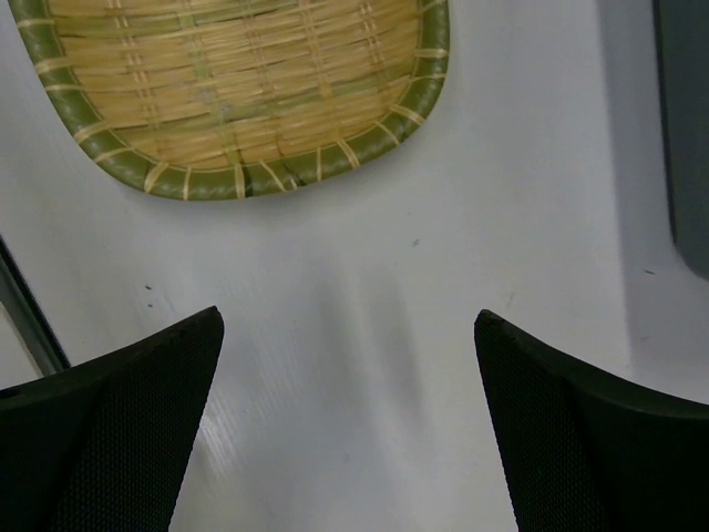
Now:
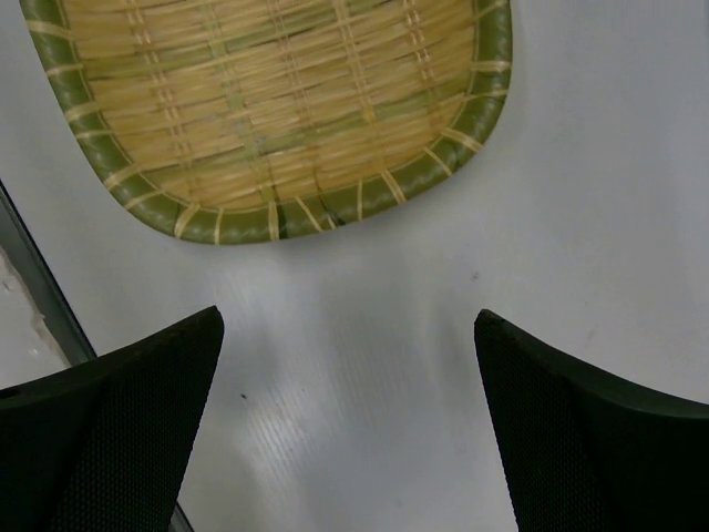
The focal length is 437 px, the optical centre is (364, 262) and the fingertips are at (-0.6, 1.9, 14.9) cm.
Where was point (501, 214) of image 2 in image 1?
[440, 185]
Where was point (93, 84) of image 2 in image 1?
[64, 40]
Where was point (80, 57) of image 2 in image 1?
[52, 13]
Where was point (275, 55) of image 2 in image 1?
[241, 32]
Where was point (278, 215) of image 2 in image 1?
[244, 175]
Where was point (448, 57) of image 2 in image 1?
[396, 44]
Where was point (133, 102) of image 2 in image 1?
[103, 62]
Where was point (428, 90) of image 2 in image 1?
[378, 71]
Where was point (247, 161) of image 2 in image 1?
[213, 126]
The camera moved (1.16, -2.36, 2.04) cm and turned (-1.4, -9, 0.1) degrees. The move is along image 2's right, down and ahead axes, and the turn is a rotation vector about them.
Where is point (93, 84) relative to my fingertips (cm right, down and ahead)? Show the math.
Match in image 1: (64, 40)
Lens distortion: small
Without the rotation = (64, 40) rotated by (1.4, 9, -0.1) degrees = (153, 47)
Parallax in x = 153 - 93 = 60 px
Pixels from centre = 153 - 364 = -211 px
Depth = (focal length × move right - pixels from centre × move ahead) / parallax = (437 × 1.16 - (-211) × 2.04) / 60 = (506.92 - (-430.44)) / 60 = 937.36 / 60 = 15.6 cm
Right of the camera ≈ -9.8 cm
Down from the camera ≈ -6.5 cm
From the fingertips = (right, down, depth) - fingertips = (-9.8, -6.5, 15.6) - (-0.6, 1.9, 14.9) = (-9.2, -8.4, 0.7) cm
Between the fingers? no
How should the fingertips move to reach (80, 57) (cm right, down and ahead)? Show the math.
Match in image 1: (52, 13)
Lens distortion: small
Without the rotation = (52, 13) rotated by (1.4, 9, -0.1) degrees = (142, 23)
Parallax in x = 142 - 80 = 62 px
Pixels from centre = 142 - 364 = -222 px
Depth = (focal length × move right - pixels from centre × move ahead) / parallax = (437 × 1.16 - (-222) × 2.04) / 62 = (506.92 - (-452.88)) / 62 = 959.8 / 62 = 15.5 cm
Right of the camera ≈ -10.2 cm
Down from the camera ≈ -7.4 cm
From the fingertips = (right, down, depth) - fingertips = (-10.2, -7.4, 15.5) - (-0.6, 1.9, 14.9) = (-9.6, -9.3, 0.6) cm
Between the fingers? no
